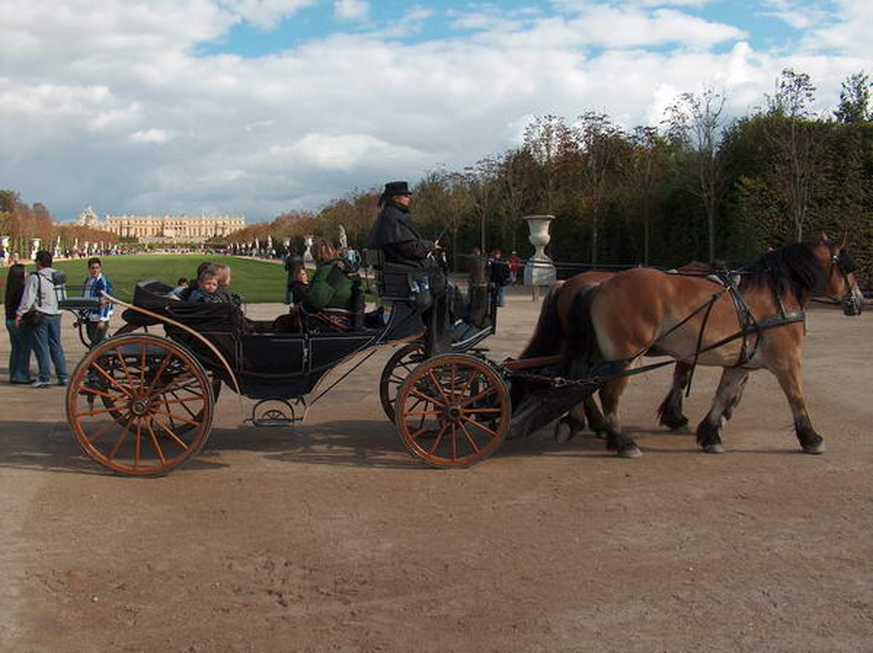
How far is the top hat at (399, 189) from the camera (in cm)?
793.3
